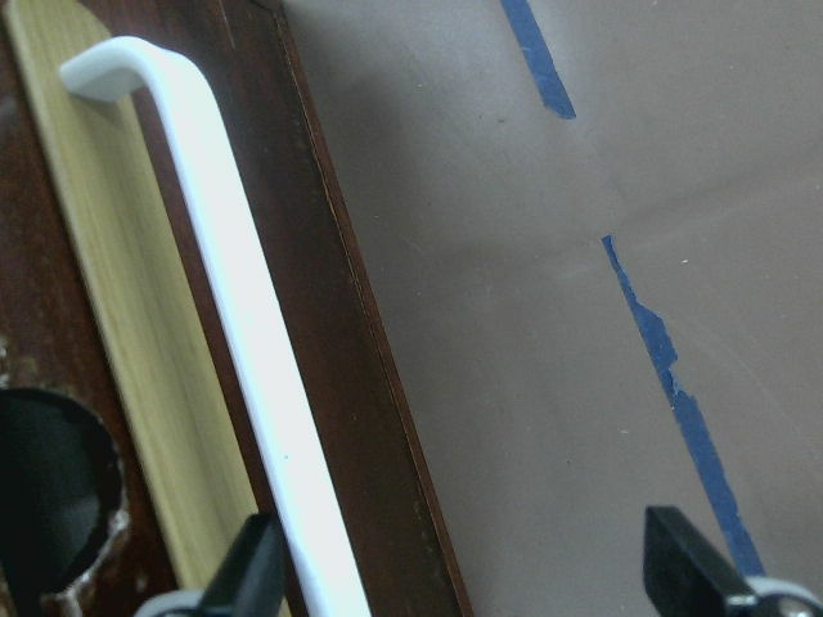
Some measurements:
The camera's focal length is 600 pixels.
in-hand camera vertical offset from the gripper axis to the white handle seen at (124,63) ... up by 11.4 centimeters
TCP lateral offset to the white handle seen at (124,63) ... left by 7.6 centimeters
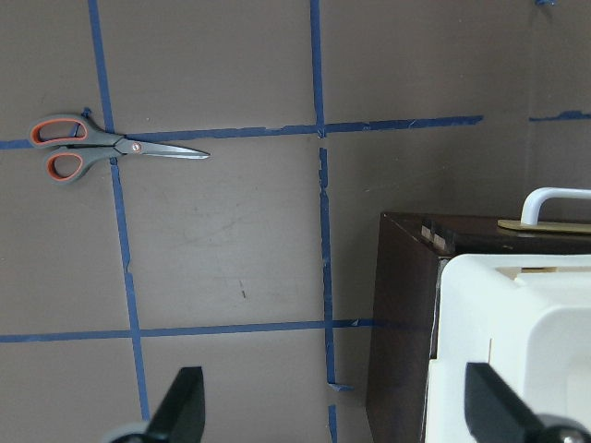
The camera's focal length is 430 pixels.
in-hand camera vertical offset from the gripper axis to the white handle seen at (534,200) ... up by 5.4 centimeters
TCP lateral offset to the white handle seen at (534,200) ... right by 17.3 centimeters
